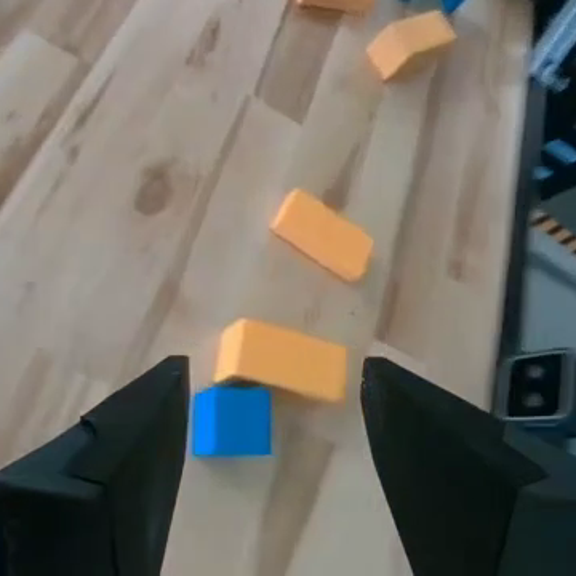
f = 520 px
end effector to the orange bar @ (280, 356) axial	13 centimetres.
TCP correction for the small blue cube @ (232, 423)	1 centimetre left, 8 centimetres down.
